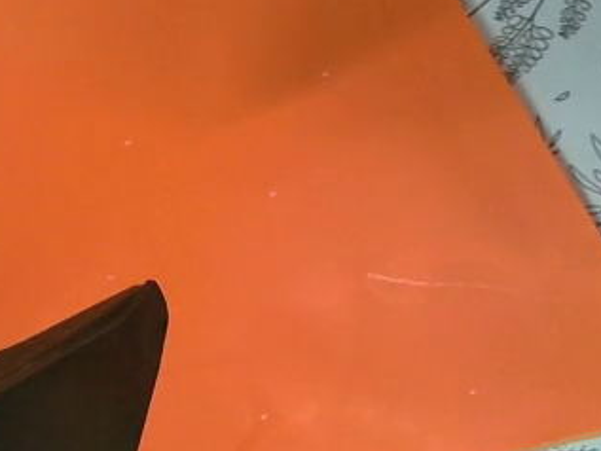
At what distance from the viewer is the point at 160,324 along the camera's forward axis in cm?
15.4

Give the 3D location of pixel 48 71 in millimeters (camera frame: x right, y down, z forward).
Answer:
(-64, -40, 199)

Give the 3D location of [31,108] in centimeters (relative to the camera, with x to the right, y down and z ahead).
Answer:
(-7.1, -3.1, 20.9)

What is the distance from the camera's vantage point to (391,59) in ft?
0.508

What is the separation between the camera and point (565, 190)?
5.97 inches

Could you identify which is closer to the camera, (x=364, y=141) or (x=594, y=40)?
(x=594, y=40)

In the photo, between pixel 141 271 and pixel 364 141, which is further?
pixel 141 271

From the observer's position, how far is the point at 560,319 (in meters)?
0.168

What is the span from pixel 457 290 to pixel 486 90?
0.052 meters

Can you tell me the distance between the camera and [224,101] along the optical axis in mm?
179

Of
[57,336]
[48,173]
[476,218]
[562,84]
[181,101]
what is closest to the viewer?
[57,336]

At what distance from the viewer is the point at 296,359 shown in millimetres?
213

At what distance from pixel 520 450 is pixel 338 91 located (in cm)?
10.7

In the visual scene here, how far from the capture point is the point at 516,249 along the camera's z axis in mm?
164

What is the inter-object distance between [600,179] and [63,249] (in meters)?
0.158

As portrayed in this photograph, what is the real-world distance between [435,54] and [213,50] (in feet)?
0.174

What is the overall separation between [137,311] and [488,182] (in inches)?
3.01

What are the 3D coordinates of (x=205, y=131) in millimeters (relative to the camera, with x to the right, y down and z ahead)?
(-23, -23, 187)

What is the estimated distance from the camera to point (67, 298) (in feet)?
0.801

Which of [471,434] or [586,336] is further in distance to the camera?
[471,434]

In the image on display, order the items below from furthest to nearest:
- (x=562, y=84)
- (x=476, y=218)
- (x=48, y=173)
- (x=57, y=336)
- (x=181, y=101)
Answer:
(x=48, y=173)
(x=181, y=101)
(x=476, y=218)
(x=562, y=84)
(x=57, y=336)

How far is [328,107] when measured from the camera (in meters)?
0.167

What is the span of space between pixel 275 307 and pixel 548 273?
77 millimetres
